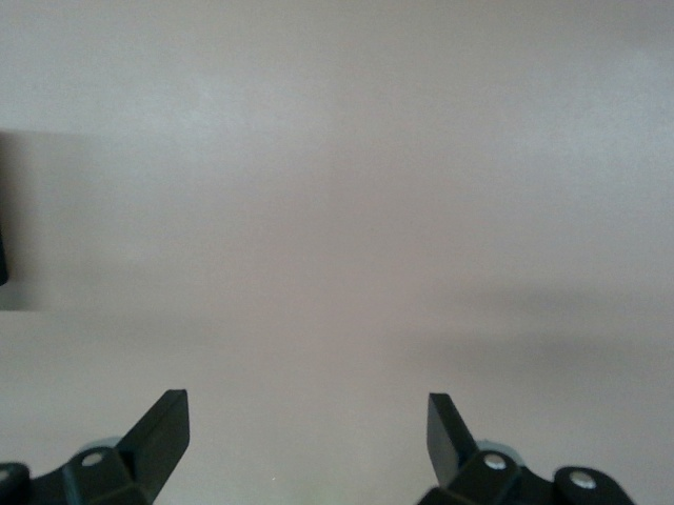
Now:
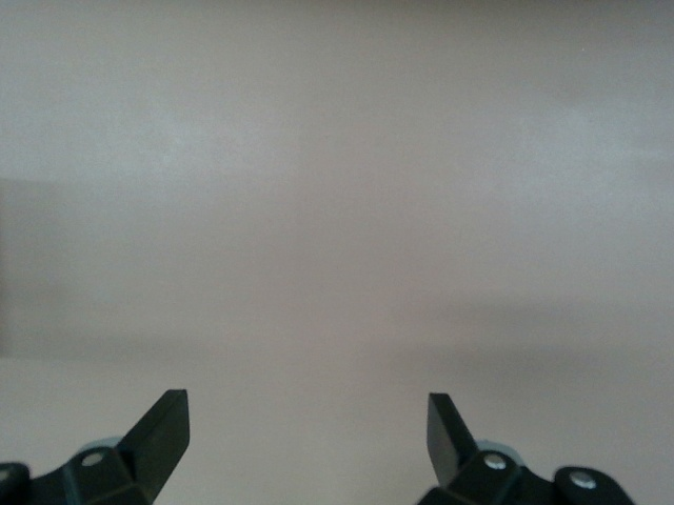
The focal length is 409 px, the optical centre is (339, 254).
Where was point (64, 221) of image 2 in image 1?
[95, 181]
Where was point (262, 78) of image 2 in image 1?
[294, 25]
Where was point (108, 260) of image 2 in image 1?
[139, 221]
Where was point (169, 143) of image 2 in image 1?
[197, 98]
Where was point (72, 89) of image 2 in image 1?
[98, 43]
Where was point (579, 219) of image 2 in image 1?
[640, 176]
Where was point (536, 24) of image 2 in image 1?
out of view
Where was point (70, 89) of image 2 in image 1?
[96, 43]
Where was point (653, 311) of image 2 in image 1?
out of view
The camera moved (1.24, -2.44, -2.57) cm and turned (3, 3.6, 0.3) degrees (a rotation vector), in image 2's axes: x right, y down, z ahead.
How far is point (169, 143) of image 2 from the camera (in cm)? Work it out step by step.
Same point in image 1: (197, 98)
Lens distortion: small
With the camera's turn undone = (197, 98) rotated by (-3, -3.6, -0.3) degrees = (170, 119)
Disparity in y = 119 - 143 = -24 px
Pixels from centre = 119 - 254 = -135 px
Depth = (focal length * move down - pixels from centre * move ahead) / disparity = (409 * (-2.44) - (-135) * (-2.57)) / (-24) = (-997.96 - 346.95) / (-24) = -1344.91 / (-24) = 56.0 cm
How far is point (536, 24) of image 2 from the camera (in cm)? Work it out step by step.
Same point in image 1: out of view, so can't triangulate
Depth ≈ 52.6 cm
